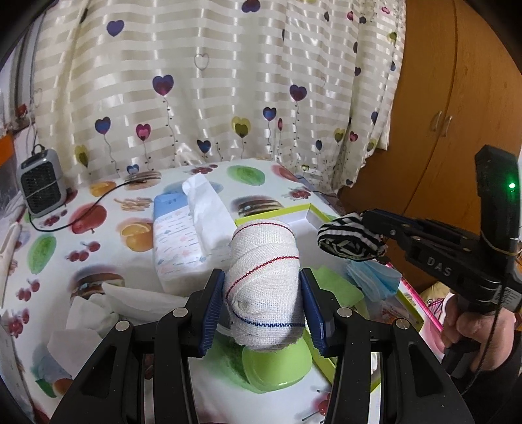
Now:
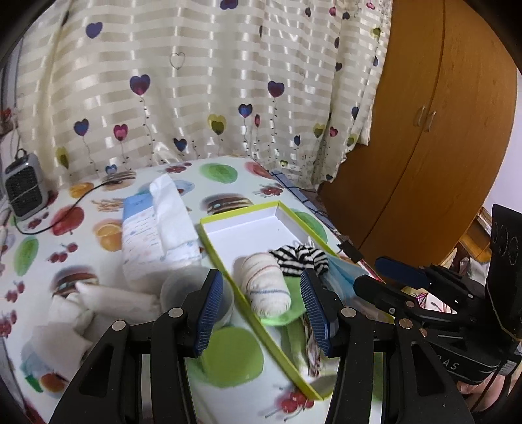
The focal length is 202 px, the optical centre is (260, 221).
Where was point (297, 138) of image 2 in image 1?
[318, 142]
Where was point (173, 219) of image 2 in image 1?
[214, 218]
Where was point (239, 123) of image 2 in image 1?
[263, 126]
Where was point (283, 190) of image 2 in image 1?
[310, 193]
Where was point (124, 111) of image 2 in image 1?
[147, 111]
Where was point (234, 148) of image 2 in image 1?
[257, 151]
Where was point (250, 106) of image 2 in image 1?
[274, 109]
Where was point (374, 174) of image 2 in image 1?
[393, 180]
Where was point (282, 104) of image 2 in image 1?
[304, 108]
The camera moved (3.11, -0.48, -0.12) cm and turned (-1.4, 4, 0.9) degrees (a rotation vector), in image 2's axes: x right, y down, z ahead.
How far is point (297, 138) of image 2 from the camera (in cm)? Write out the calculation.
Match in image 1: (318, 142)
Lens distortion: too large to triangulate
Estimated depth ≈ 76.2 cm
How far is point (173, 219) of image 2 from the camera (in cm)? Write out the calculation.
Match in image 1: (214, 218)
Lens distortion: too large to triangulate
Estimated depth ≈ 20.3 cm
